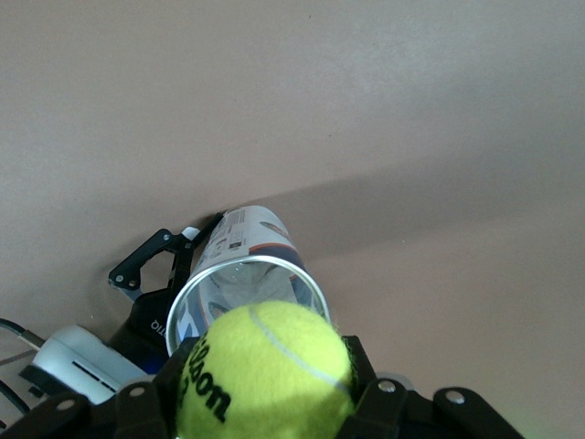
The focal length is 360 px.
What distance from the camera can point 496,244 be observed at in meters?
0.402

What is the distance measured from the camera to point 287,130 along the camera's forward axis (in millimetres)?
343

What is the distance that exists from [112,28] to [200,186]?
6.02 inches

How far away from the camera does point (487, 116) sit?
0.365m

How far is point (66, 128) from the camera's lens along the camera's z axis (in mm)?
316

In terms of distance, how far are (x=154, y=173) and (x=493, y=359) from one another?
0.455m

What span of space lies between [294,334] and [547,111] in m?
0.400

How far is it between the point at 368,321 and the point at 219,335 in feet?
1.019

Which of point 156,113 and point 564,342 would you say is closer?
point 156,113

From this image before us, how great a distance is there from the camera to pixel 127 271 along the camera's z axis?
0.932ft

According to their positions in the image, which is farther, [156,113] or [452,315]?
[452,315]

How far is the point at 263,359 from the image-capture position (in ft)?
0.363

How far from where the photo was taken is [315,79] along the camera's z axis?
0.335 metres

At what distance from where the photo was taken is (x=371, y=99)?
1.137 feet

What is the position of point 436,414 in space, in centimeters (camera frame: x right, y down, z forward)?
(4.2, 5.7, 10.3)

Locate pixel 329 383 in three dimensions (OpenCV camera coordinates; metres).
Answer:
(0.011, 0.050, 0.109)
